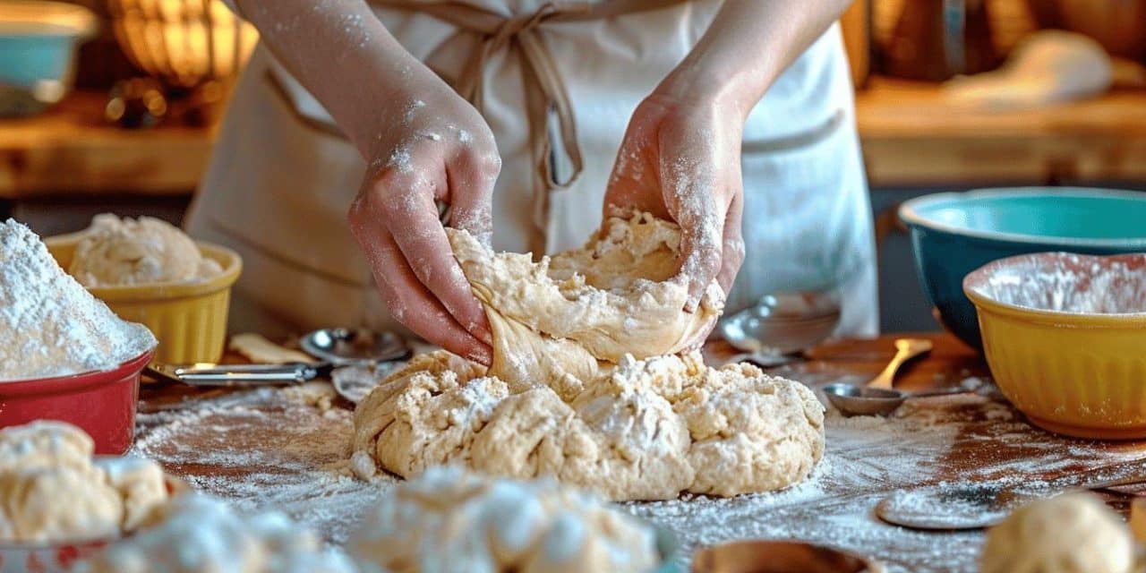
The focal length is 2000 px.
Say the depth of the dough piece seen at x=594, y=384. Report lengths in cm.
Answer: approx. 122.6 centimetres
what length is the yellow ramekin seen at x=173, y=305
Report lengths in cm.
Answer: approx. 13.9 centimetres
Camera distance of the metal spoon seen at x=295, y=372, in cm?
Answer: approx. 138.1 centimetres
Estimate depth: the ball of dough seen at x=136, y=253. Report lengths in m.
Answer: approx. 1.392 metres
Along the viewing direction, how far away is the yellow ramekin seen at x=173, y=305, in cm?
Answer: approx. 138.6 centimetres
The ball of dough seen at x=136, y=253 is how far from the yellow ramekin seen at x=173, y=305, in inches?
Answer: approx. 1.8 inches
